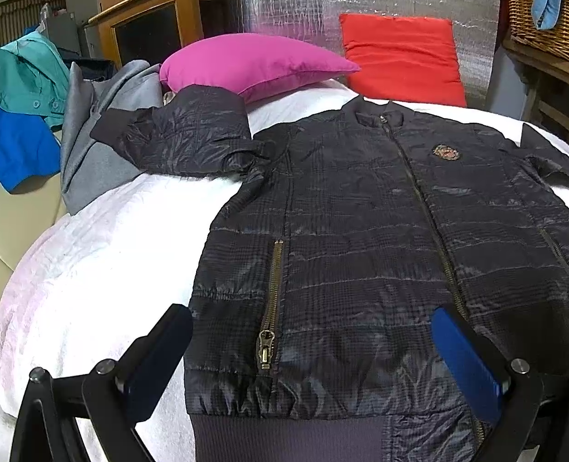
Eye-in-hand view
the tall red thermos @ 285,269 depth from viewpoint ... Not in this picture.
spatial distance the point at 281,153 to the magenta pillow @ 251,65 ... 20.4 centimeters.
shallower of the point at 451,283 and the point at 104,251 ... The point at 451,283.
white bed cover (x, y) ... 95,258
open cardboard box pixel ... No open cardboard box visible.
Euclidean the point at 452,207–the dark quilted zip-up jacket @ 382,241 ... 11.5 centimeters.
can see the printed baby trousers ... Nope.
